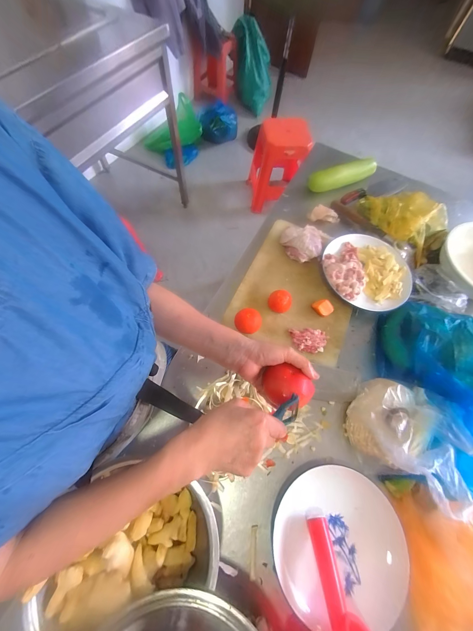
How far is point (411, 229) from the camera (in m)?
0.677
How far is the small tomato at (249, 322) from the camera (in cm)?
58.0
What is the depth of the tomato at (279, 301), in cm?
60.6
